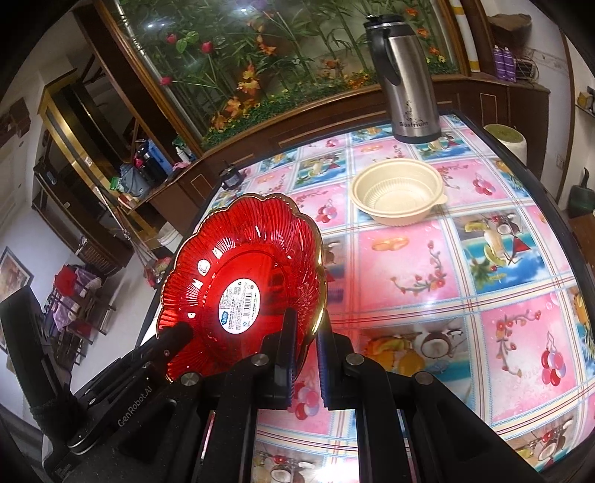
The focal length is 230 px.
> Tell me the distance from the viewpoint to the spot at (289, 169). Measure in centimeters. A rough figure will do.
approximately 58 cm
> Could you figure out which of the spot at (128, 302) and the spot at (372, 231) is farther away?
the spot at (128, 302)
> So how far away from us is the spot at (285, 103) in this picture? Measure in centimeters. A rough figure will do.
approximately 113 cm
